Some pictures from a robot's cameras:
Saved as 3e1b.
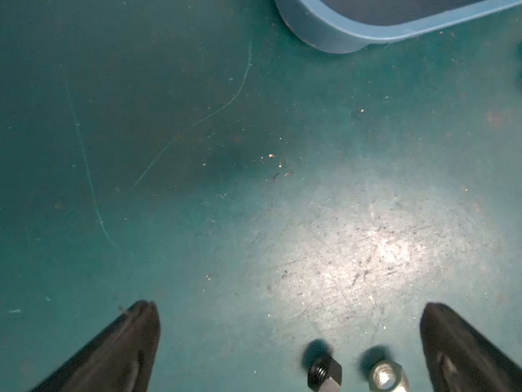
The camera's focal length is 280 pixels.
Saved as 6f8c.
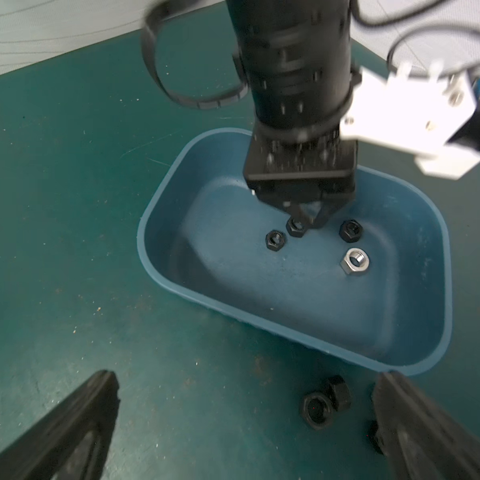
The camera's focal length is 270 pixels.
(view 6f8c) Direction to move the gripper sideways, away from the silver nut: left.
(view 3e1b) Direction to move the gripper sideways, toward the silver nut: right.
